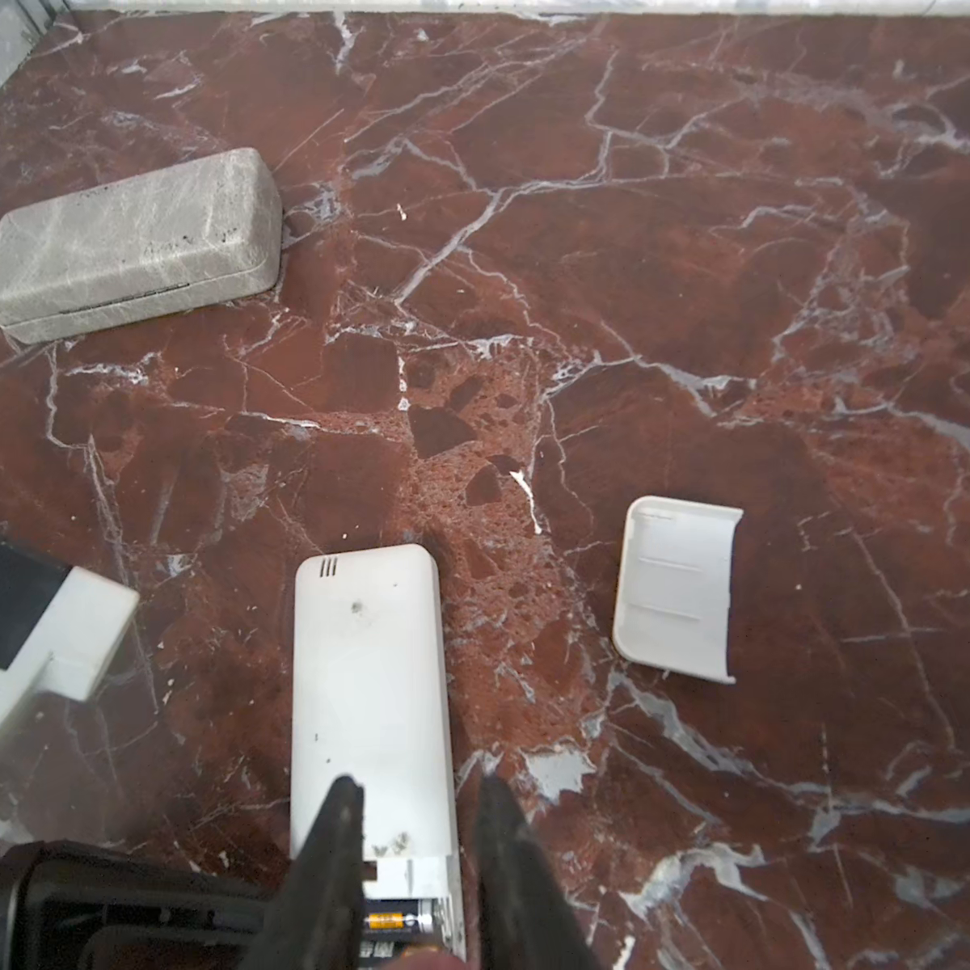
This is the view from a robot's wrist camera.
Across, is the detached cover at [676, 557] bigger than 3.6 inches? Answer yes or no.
no
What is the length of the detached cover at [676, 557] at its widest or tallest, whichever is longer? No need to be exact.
about 2 inches
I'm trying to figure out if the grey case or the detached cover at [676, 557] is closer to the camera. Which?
the detached cover
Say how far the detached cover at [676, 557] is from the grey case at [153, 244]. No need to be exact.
about 11 inches
